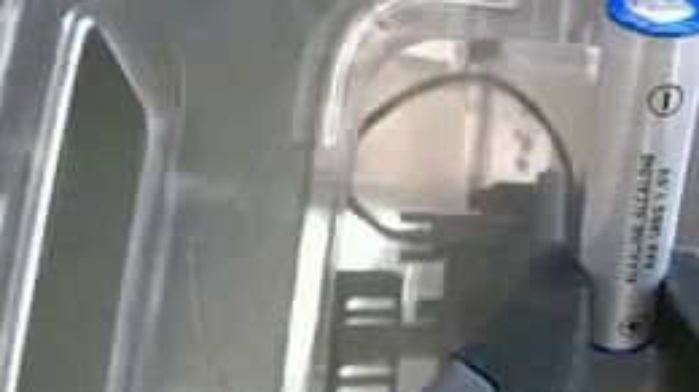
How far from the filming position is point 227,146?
223 mm

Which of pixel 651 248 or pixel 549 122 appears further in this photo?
pixel 549 122

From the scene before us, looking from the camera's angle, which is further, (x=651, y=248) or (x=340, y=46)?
(x=340, y=46)

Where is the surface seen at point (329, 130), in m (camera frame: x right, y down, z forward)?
(-0.004, -0.016, 0.219)

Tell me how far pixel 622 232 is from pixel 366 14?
0.139 meters

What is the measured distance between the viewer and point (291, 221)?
0.719ft

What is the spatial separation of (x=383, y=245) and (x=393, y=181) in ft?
0.052

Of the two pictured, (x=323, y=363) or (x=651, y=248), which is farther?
(x=323, y=363)

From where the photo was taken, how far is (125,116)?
0.745 ft

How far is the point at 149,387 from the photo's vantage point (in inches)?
8.73

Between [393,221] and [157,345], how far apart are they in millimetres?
63

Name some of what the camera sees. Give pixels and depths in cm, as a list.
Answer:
- white battery (643, 167): 8.6 cm

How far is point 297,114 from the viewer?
0.221m

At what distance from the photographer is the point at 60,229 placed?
0.228m

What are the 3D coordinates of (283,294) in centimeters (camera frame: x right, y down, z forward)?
(-1.4, 2.3, 21.8)

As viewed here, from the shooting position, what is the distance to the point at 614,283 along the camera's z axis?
94mm

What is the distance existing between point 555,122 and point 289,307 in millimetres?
78

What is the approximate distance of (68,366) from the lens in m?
0.225
